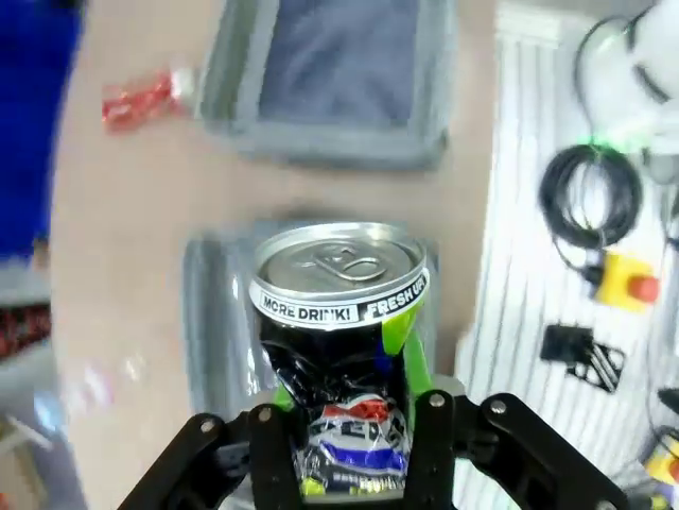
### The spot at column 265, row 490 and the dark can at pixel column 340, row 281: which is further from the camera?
dark can at pixel column 340, row 281

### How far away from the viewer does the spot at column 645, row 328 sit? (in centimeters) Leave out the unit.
46.1

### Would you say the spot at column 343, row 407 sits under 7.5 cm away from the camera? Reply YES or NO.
NO

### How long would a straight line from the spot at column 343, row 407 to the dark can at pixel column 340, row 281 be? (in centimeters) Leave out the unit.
4.3

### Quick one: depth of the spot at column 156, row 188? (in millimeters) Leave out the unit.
427

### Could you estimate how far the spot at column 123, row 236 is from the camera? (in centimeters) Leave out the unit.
44.0

